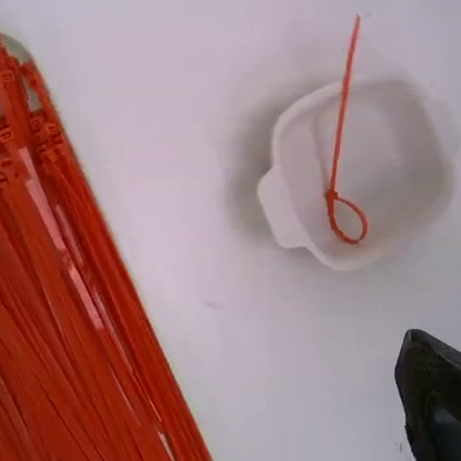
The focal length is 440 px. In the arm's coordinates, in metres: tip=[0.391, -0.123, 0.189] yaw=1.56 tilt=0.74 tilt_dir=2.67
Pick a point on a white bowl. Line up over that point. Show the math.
White bowl: at (294, 140)
Spot straight below the gripper: (76, 308)
Gap right in the picture: about 0.183 m
Gap up in the picture: about 0.139 m
Picture right, in the arm's axes = (cos(yaw), sin(yaw)) = (cos(1.56), sin(1.56)) = (0.011, 1.000)
Picture up, in the arm's axes = (-sin(yaw), cos(yaw)) = (-1.000, 0.011)
Move = gap right * picture right + gap up * picture up = 0.183 * (0.011, 1.000) + 0.139 * (-1.000, 0.011) = (-0.137, 0.185) m
Goal = tip + move = (0.391, -0.123) + (-0.137, 0.185) = (0.254, 0.062) m
Distance to move = sqrt((-0.137)^2 + 0.185^2) = 0.230 m
Lined up before the move (within 0.02 m)? 0.230 >= 0.02, so no
